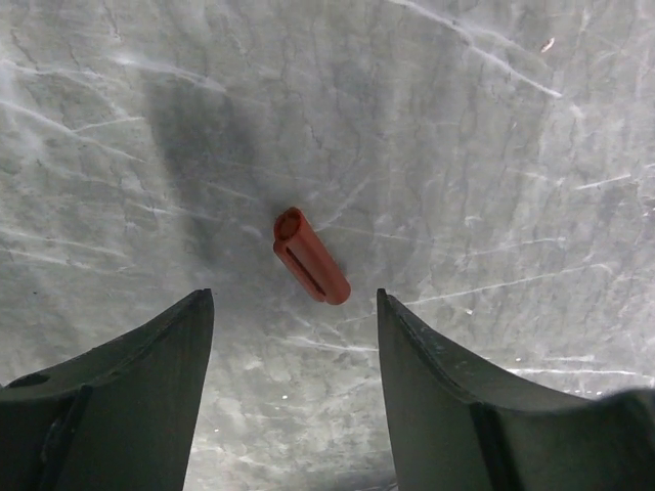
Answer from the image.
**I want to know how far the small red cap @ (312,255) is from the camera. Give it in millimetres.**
148 mm

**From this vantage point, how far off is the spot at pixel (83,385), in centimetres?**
6.9 cm

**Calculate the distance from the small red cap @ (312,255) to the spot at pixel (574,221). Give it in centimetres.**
10.5 cm

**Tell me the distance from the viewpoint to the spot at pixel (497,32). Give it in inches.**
4.7 in

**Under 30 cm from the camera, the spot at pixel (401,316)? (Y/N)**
Y

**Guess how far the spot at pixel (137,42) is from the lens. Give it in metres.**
0.103 m

